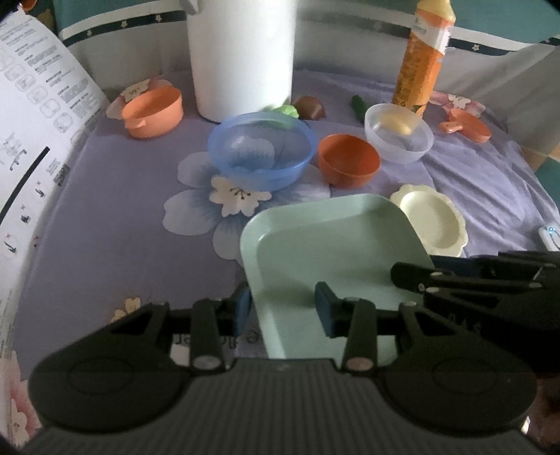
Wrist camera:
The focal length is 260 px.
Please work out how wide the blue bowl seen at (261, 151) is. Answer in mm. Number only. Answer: 101
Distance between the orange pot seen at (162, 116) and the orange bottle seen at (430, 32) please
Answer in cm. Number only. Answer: 37.0
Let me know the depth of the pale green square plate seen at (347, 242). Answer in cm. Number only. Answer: 18.9
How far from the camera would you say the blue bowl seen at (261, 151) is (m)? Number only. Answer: 0.295
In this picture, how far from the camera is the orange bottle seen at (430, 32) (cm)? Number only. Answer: 22.2
